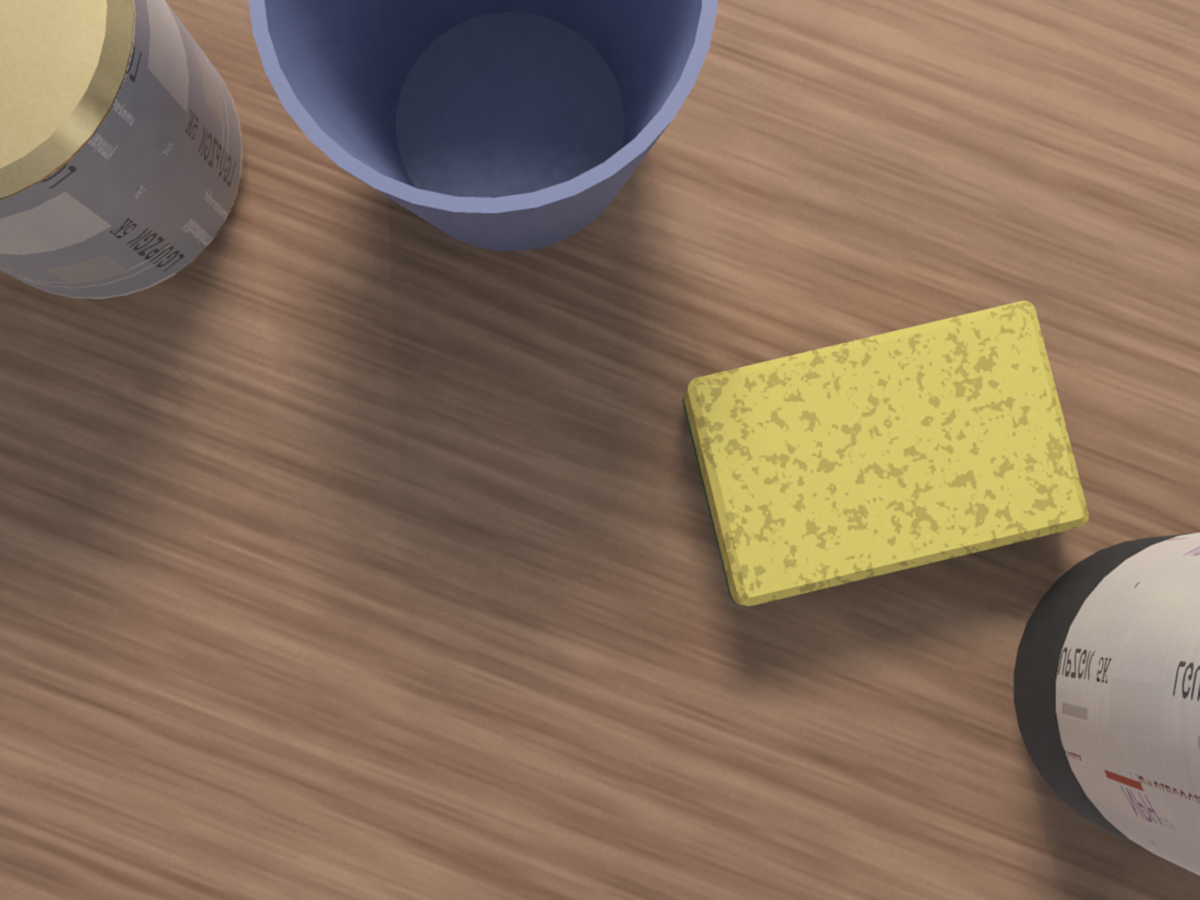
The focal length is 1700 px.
> Could you estimate how far the cup is from the camera? Give it in mm. Just the number.
432
> How broad is the sponge? Give it in mm. Just the number.
55
> Tell me the actual length of the sponge. Give it in mm. Just the number.
86
> What's the distance to the sponge from the camera position? Give it in mm. Just the number.
400
